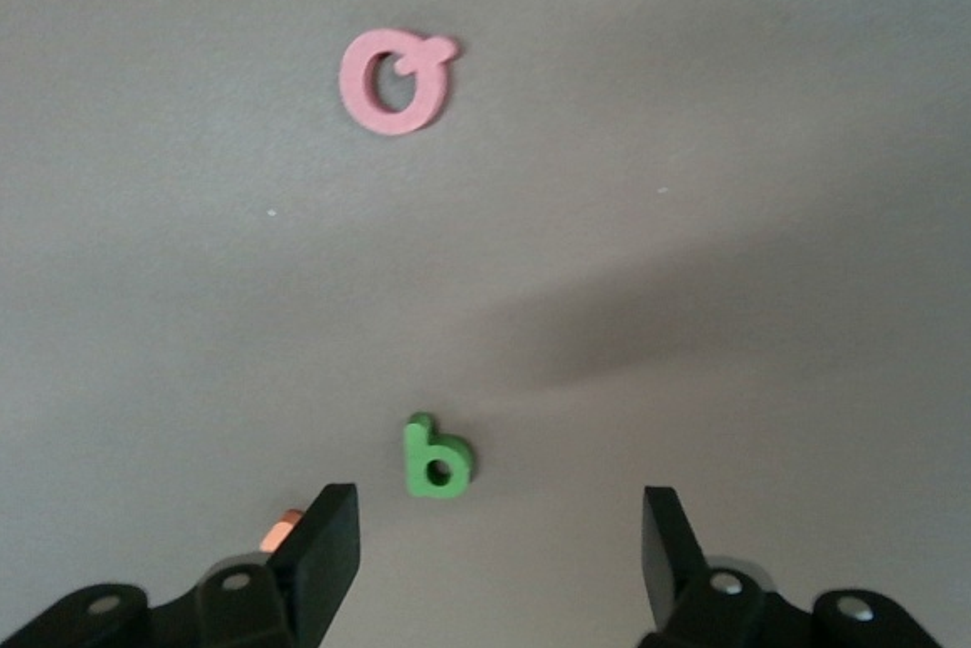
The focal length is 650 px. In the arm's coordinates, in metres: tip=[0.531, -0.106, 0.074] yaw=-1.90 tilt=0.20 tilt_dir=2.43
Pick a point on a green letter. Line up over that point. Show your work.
Green letter: pixel (439, 459)
Spot straight below the gripper: (527, 397)
Offset right in the picture ≈ -0.035 m
Offset up in the picture ≈ -0.028 m
Picture right, in the arm's axes = (cos(yaw), sin(yaw)) = (cos(-1.90), sin(-1.90)) = (-0.323, -0.946)
Picture up, in the arm's axes = (-sin(yaw), cos(yaw)) = (0.946, -0.323)
Move = offset right × picture right + offset up × picture up = -0.035 × (-0.323, -0.946) + (-0.028) × (0.946, -0.323) = (-0.015, 0.042) m
Goal = tip + move = (0.531, -0.106) + (-0.015, 0.042) = (0.516, -0.064) m
Length of the move = √((-0.015)² + 0.042²) = 0.045 m
Already lined up (within 0.02 m)? 0.045 ≥ 0.02, so no
